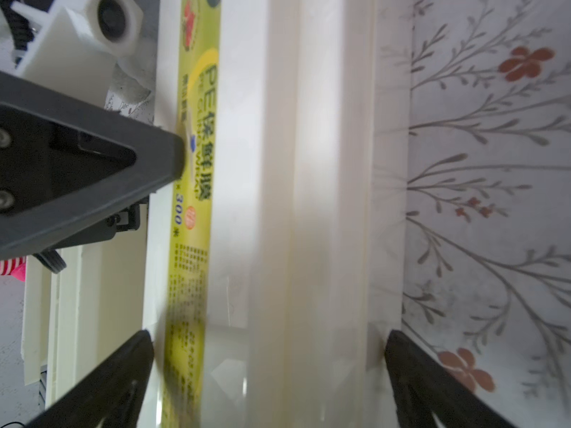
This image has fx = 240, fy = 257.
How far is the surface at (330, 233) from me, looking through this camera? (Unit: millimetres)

71 mm

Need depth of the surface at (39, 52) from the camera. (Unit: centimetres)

9.9 cm

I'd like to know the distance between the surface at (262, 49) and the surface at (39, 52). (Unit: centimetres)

11.3 cm

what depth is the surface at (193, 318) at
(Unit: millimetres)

80 mm

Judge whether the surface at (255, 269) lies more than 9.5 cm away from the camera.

No

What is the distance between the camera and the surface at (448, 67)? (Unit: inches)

4.8 in

